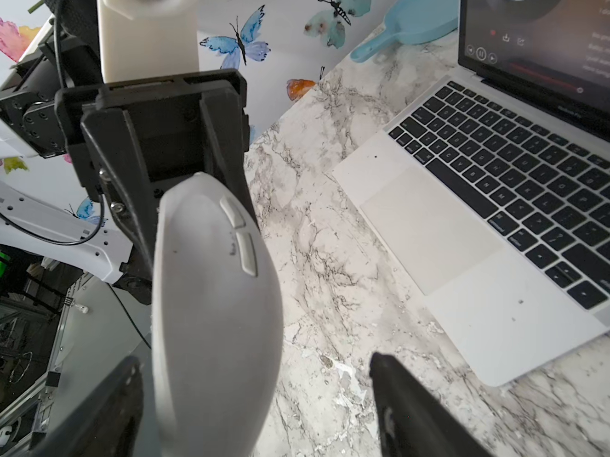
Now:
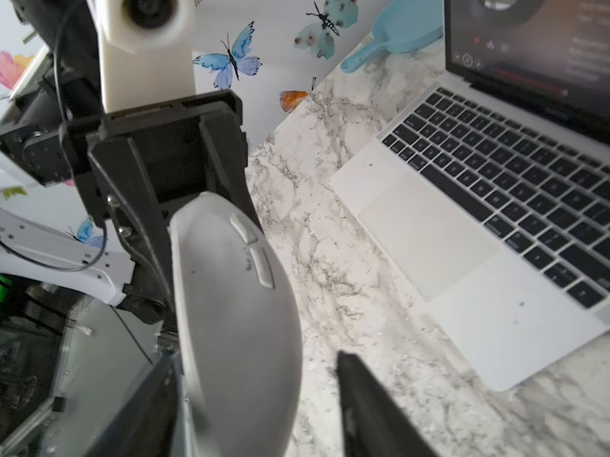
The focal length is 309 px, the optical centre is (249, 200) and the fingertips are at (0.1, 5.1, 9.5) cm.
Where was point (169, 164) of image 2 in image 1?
[167, 141]
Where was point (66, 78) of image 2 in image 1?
[68, 45]
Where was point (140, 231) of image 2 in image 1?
[129, 207]
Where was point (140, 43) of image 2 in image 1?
[140, 9]
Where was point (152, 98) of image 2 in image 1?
[154, 72]
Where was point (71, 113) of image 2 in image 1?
[73, 82]
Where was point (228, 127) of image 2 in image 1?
[230, 107]
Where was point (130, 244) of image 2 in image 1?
[121, 220]
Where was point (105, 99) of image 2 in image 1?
[104, 68]
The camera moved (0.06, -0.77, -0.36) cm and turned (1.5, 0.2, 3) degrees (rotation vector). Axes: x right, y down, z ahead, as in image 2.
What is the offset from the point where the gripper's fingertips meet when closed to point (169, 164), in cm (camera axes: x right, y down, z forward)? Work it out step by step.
In image 1: (167, 141)
Lens distortion: small, but non-square pixels can throw off triangulation
Estimated depth ≈ 16.3 cm
Right of the camera = (x − centre x) × depth ÷ focal length = (169 − 249) × 16.3 ÷ 309 = -4.2 cm
Down from the camera = (y − centre y) × depth ÷ focal length = (164 − 200) × 16.3 ÷ 309 = -1.9 cm
Offset = (right, down, depth) − fingertips = (-4.2, -1.9, 16.3) − (0.1, 5.1, 9.5) = (-4.3, -7.0, 6.8) cm
Is that point where the fingertips would close? no
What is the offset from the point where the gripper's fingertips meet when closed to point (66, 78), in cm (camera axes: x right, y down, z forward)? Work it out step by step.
In image 1: (68, 45)
Lens distortion: small, but non-square pixels can throw off triangulation
Estimated depth ≈ 18.8 cm
Right of the camera ≈ -11.2 cm
Down from the camera ≈ -6.9 cm
Offset = (right, down, depth) − fingertips = (-11.2, -6.9, 18.8) − (0.1, 5.1, 9.5) = (-11.3, -12.0, 9.3) cm
Is that point where the fingertips would close? no
